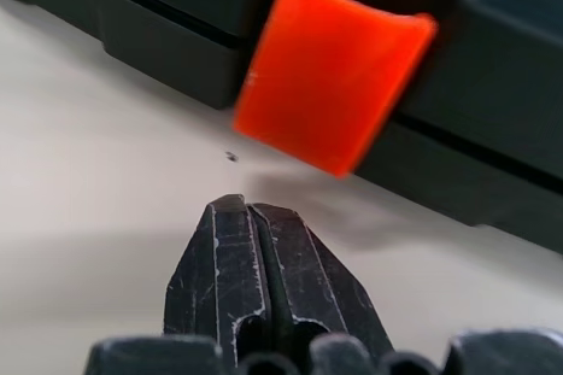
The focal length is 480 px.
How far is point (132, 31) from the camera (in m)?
0.13
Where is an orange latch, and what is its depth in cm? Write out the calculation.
Pixel: (332, 68)
Endpoints: (295, 156), (360, 3)
Size in the image = sqrt((360 - 295)^2 + (156 - 3)^2) = 166 px
Real size: about 3.6 cm
Depth = focal length * real size / size in the image = 480 * 3.6 / 166 = 10.4 cm
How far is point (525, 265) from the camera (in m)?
0.13
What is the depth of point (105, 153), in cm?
12.3
